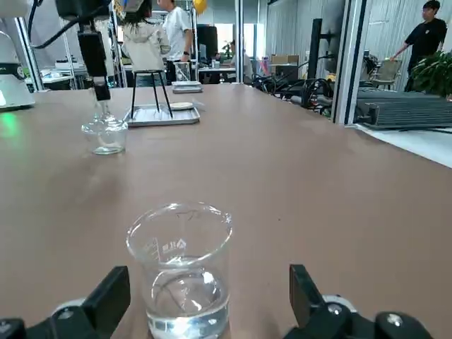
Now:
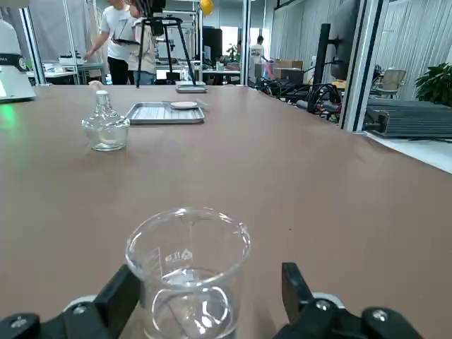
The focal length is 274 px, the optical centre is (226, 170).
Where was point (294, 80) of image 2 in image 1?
[289, 76]
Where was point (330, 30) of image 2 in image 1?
[321, 24]
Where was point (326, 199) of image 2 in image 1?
[315, 191]
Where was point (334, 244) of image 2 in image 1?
[319, 231]
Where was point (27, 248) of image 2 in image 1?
[39, 246]
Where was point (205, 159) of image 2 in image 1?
[201, 158]
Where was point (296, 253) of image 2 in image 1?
[284, 241]
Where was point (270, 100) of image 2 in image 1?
[265, 97]
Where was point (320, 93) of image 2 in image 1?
[315, 88]
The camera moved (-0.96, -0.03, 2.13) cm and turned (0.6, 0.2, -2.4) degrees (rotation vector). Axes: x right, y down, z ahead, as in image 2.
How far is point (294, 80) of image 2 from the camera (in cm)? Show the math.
In image 1: (289, 76)
Lens distortion: small
With the camera's turn undone = (289, 76) rotated by (-0.6, -0.2, 2.4) degrees = (292, 82)
Shift in x = 292 - 294 = -2 px, too small to triangulate
Depth by eye ≈ 147.4 cm
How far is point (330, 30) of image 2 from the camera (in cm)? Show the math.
In image 1: (321, 24)
Lens distortion: small
With the camera's turn undone = (321, 24) rotated by (-0.6, -0.2, 2.4) degrees = (325, 32)
Shift in x = 325 - 330 = -5 px, too small to triangulate
Depth by eye ≈ 127.5 cm
